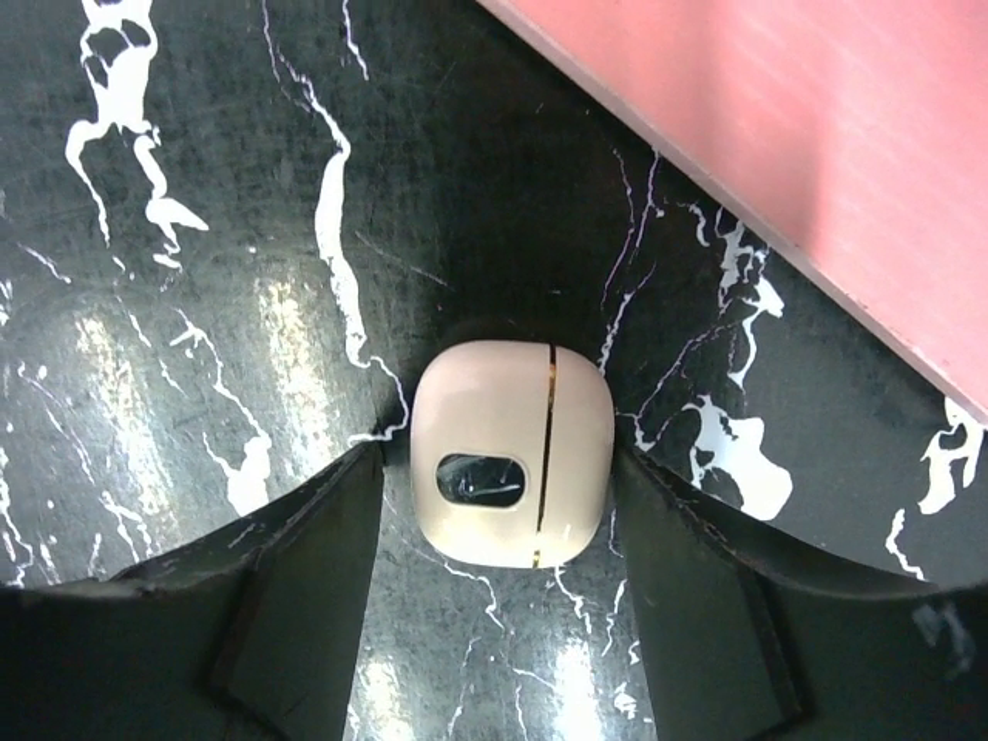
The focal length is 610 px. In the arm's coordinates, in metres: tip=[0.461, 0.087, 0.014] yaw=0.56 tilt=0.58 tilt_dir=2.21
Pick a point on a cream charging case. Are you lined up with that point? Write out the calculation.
Cream charging case: at (513, 417)
Going straight down, the gripper lands at: (492, 455)
Gap right in the image ≈ 0.005 m
Gap up in the image ≈ 0.018 m
Image right, in the arm's axes = (cos(yaw), sin(yaw)) = (cos(0.56), sin(0.56)) = (0.847, 0.531)
Image up, in the arm's axes = (-sin(yaw), cos(yaw)) = (-0.531, 0.847)
Move = gap right × image right + gap up × image up = 0.005 × (0.847, 0.531) + 0.018 × (-0.531, 0.847) = (-0.005, 0.018) m
Goal = tip + move = (0.461, 0.087) + (-0.005, 0.018) = (0.456, 0.105) m
Length of the move = √((-0.005)² + 0.018²) = 0.019 m
Lined up (within 0.02 m)? 0.019 < 0.02, so yes
